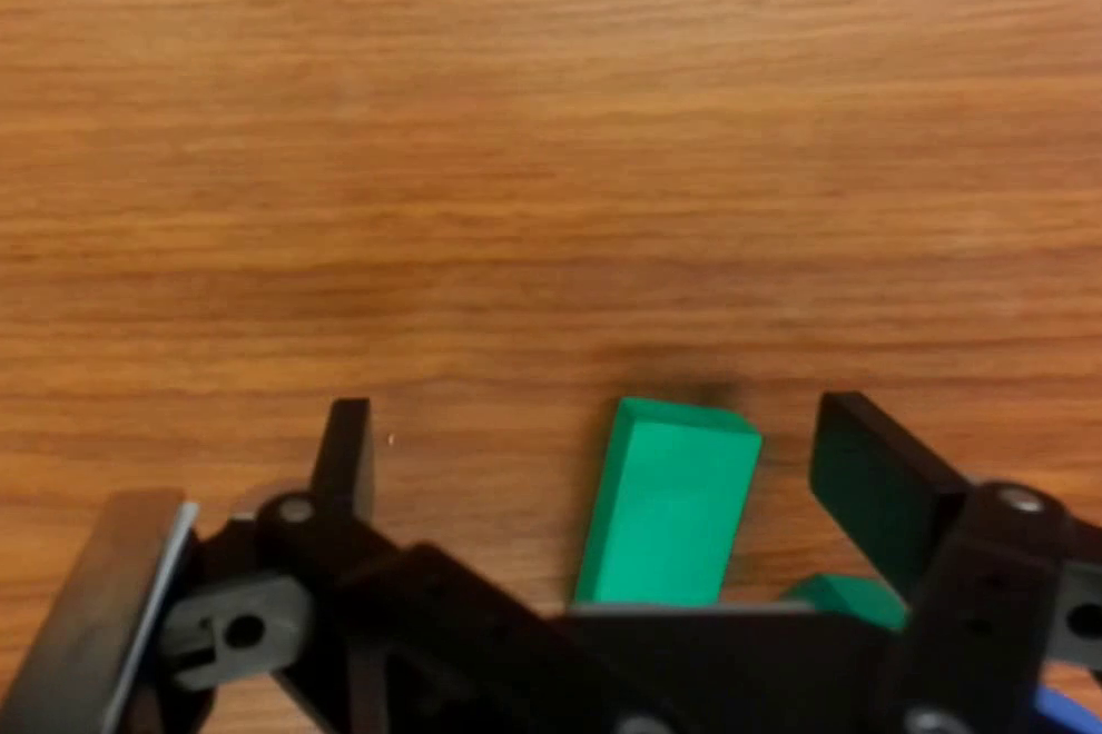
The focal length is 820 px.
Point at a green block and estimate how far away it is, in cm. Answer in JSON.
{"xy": [684, 448], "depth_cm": 17.2}
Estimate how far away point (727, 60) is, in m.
0.166
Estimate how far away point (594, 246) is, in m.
0.176
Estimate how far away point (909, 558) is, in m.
0.130
